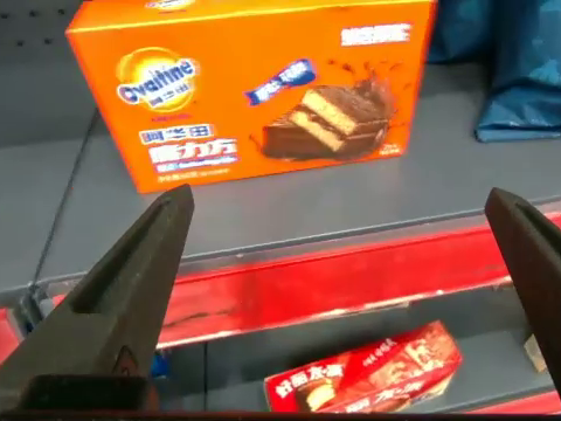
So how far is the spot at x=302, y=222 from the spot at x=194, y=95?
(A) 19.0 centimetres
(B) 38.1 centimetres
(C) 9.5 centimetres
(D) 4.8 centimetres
C

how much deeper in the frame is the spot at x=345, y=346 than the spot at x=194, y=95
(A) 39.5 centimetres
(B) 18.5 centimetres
A

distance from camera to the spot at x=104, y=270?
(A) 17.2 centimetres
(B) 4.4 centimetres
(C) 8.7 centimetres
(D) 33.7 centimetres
C

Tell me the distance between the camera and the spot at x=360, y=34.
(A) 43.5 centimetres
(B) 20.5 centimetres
B

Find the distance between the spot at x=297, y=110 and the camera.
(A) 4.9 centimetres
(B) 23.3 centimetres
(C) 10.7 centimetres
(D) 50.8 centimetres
B

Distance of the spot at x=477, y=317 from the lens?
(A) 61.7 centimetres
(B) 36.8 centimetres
A

